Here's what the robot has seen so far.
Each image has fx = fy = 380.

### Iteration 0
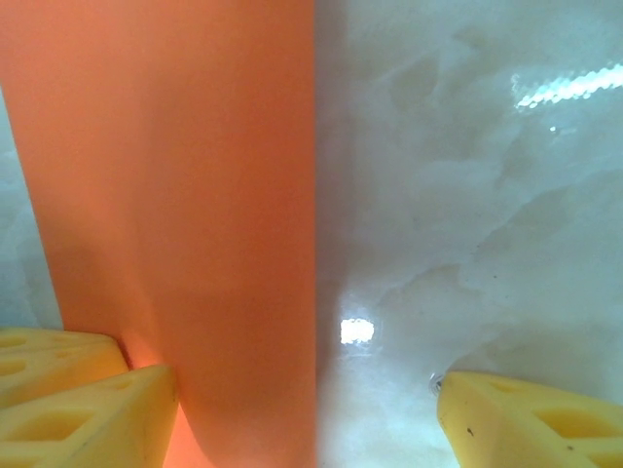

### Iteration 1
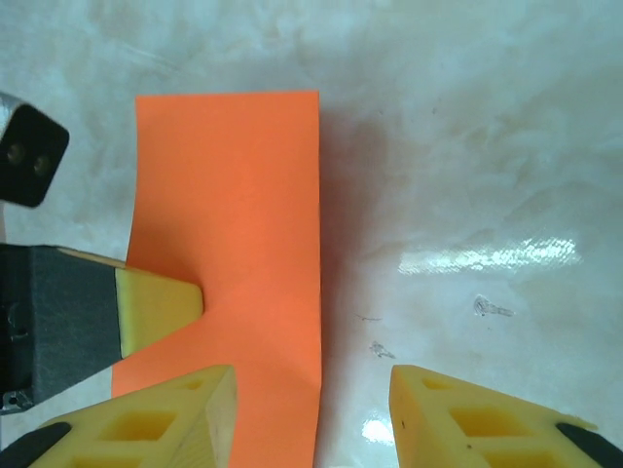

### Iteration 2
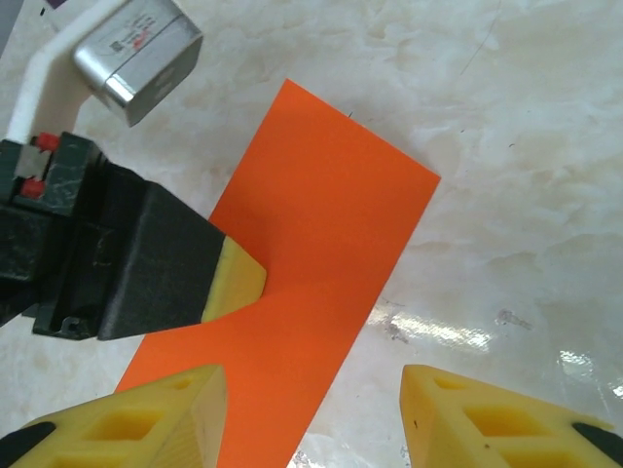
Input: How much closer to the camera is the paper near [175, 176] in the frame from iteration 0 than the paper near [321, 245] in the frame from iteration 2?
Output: 93 mm
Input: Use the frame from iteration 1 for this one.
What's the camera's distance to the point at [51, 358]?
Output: ~137 mm
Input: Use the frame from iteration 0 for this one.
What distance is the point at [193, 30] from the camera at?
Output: ~71 mm
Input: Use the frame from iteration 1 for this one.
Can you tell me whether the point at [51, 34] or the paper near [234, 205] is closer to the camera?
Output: The paper near [234, 205]
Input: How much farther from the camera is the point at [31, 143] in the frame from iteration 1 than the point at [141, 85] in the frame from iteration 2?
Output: 26 mm
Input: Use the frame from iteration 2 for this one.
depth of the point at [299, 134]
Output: ~169 mm
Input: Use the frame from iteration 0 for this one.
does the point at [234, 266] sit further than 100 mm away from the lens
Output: No
